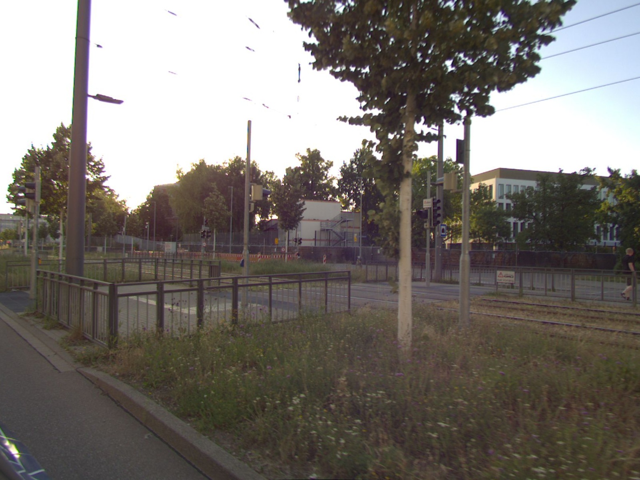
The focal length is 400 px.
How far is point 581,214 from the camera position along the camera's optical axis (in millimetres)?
47804

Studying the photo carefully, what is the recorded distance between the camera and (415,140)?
4.41 m

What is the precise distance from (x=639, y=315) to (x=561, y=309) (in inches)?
63.6

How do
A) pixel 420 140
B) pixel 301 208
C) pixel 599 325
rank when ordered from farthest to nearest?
1. pixel 301 208
2. pixel 599 325
3. pixel 420 140

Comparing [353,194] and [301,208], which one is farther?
[353,194]

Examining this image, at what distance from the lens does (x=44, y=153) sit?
1626 centimetres

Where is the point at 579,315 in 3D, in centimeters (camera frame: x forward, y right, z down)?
(949, 618, 173)

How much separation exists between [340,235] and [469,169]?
5284 centimetres

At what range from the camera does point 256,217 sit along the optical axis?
224ft

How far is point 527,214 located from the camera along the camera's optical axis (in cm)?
5306

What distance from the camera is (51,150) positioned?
16.3m

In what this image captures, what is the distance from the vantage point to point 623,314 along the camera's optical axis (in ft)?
31.9

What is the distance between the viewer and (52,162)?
16542 mm

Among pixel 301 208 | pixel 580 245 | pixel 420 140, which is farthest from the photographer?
pixel 580 245

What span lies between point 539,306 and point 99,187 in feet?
56.8

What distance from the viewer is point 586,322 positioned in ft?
28.0

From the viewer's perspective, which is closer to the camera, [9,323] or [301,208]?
[9,323]

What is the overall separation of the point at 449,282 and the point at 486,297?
20.4ft

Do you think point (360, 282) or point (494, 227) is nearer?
point (360, 282)

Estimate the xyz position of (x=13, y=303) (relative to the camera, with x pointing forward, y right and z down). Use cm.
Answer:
(1004, -769, 154)

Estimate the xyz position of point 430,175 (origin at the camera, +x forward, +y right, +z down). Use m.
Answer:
(70.57, 19.53, -11.08)

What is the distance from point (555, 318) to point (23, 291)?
15153mm

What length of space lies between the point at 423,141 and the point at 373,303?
6.79 m
